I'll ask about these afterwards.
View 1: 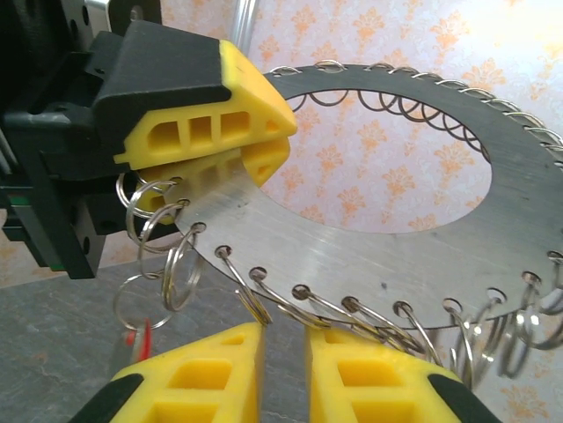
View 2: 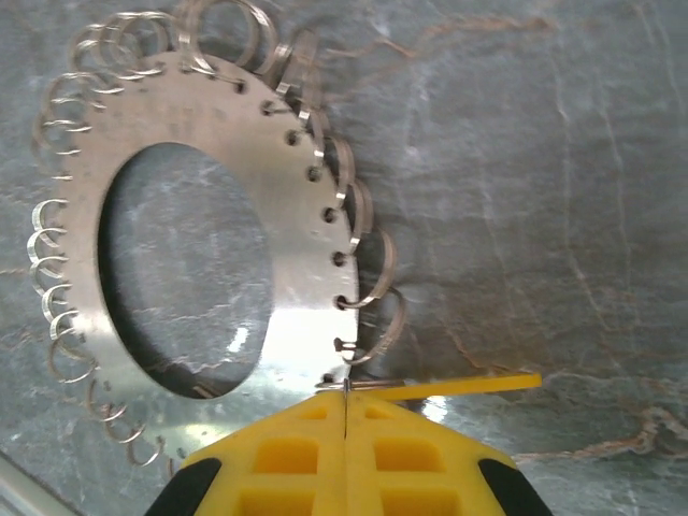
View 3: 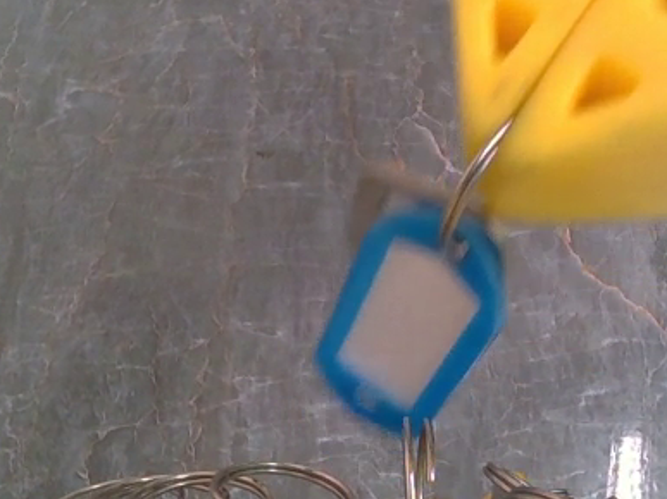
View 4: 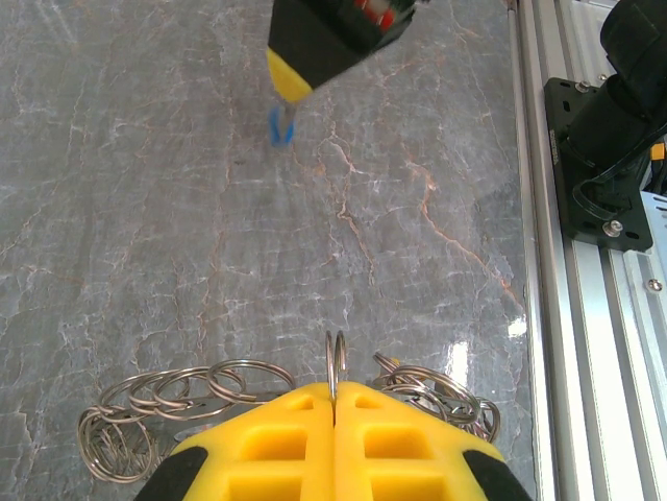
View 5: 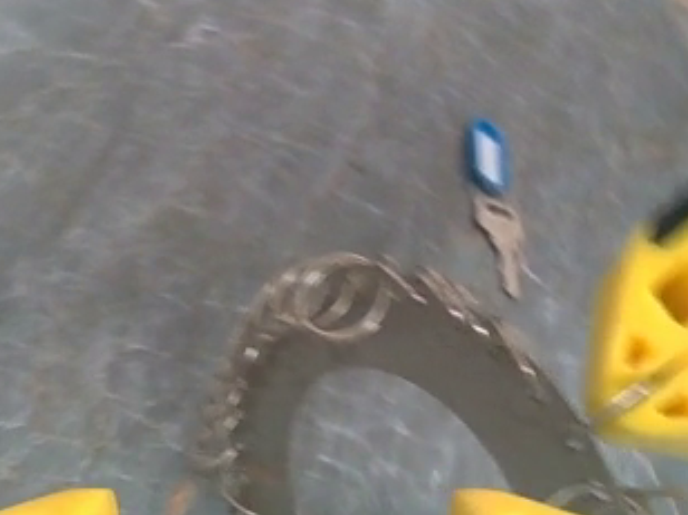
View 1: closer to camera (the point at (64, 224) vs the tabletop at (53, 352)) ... point at (64, 224)
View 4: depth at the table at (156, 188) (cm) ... 30
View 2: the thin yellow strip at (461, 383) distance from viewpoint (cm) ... 11
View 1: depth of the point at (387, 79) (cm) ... 18
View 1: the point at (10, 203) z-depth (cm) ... 11
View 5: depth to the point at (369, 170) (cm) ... 41
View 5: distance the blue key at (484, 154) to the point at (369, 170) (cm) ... 7
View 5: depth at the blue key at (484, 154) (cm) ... 45
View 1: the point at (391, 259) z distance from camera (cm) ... 9
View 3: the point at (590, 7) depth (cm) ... 7
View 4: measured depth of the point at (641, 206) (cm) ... 34
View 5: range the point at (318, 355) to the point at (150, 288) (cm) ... 7
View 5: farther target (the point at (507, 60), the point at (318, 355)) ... point at (507, 60)
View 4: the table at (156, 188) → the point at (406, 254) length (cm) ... 19
